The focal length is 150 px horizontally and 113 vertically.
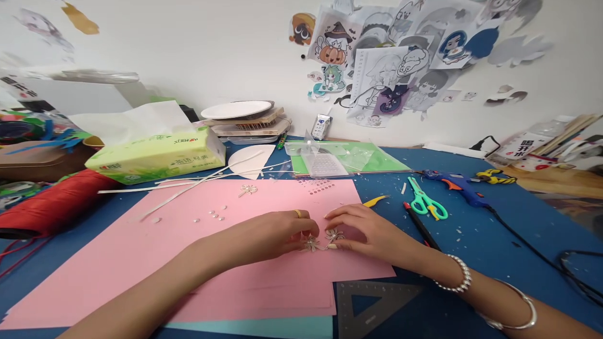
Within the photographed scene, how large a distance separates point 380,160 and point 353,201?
193mm

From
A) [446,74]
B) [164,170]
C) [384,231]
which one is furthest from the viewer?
[446,74]

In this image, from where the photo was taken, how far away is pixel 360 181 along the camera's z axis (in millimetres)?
332

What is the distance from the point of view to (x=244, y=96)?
0.660 metres

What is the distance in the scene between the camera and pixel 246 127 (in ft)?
1.460

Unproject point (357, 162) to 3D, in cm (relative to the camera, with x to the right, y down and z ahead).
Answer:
(13.9, -2.3, 36.8)

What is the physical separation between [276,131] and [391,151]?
40.2 centimetres

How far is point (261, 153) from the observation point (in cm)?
40.2

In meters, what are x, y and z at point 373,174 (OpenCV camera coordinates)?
(0.173, 0.016, 0.351)

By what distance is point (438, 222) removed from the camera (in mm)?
256

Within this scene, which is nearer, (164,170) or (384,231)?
(384,231)

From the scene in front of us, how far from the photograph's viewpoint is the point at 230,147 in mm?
453

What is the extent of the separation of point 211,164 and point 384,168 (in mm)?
391

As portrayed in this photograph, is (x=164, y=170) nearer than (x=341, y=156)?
Yes

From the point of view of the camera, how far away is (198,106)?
23.67 inches

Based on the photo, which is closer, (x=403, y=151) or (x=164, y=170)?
(x=164, y=170)

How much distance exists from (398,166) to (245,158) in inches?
15.22

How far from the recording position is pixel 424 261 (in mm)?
154

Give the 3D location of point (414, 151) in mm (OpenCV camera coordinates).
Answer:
(393, -83, 500)

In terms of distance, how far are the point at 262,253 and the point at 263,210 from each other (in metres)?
0.118

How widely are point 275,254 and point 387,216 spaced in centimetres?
20.7

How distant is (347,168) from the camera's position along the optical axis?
35.4 cm

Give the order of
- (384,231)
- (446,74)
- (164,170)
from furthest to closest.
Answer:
1. (446,74)
2. (164,170)
3. (384,231)
